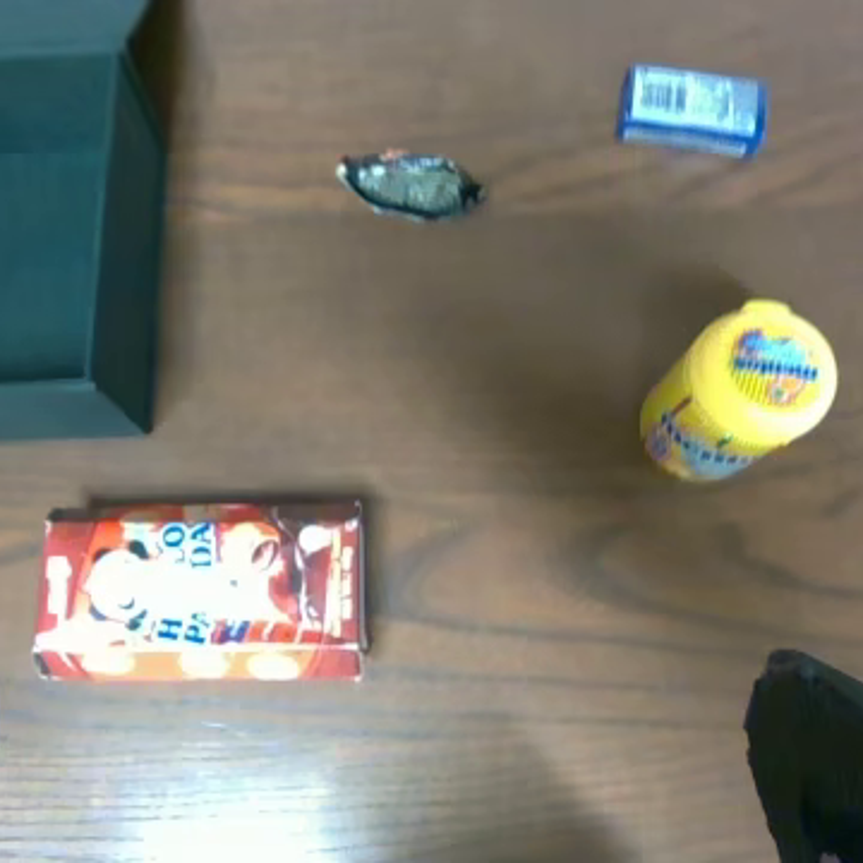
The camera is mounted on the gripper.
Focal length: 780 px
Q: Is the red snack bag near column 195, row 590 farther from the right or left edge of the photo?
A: Right.
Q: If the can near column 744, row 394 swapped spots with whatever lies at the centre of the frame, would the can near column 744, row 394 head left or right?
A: Left.
